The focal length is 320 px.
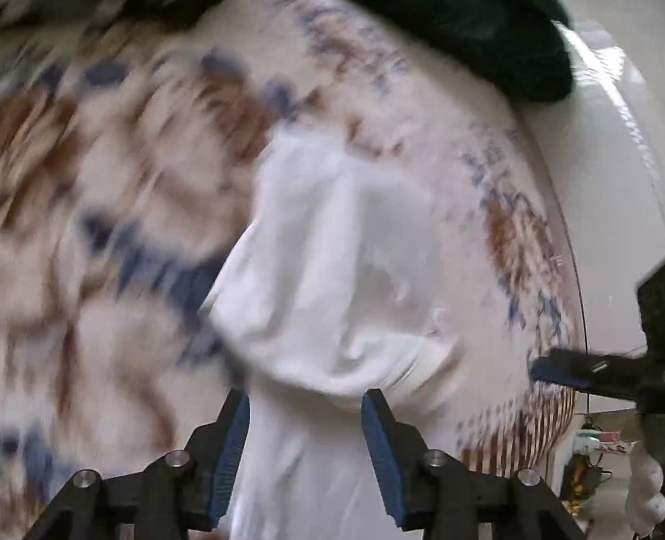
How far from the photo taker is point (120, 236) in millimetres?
175

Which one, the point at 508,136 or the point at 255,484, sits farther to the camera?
the point at 508,136

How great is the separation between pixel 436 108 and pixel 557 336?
49.1 centimetres

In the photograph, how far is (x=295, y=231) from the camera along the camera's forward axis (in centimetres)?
19.7

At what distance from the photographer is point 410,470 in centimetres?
7.2

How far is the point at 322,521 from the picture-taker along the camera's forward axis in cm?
20.2

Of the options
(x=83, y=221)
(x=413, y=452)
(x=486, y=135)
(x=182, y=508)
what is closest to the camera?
(x=182, y=508)

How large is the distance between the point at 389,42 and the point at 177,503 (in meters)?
0.592

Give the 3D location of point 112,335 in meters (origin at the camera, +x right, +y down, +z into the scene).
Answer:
(-0.132, 0.036, 0.160)

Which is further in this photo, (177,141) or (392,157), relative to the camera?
(392,157)

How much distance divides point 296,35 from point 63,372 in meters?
0.418

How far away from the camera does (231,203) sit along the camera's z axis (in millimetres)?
225

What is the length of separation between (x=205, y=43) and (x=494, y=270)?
443 millimetres

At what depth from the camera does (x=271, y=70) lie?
0.289 metres

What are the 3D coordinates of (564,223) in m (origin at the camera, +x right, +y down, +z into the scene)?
(0.671, -0.157, 0.760)

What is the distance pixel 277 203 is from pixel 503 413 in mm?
400

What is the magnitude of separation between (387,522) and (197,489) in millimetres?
263

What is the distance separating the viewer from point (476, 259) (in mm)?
388

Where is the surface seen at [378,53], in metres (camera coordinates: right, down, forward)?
(0.075, -0.324, 0.404)

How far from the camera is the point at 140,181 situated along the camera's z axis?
0.624 ft

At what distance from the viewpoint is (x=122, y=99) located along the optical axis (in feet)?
0.635

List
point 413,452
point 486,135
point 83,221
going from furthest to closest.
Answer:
point 486,135 > point 83,221 > point 413,452

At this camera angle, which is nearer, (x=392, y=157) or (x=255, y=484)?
(x=255, y=484)
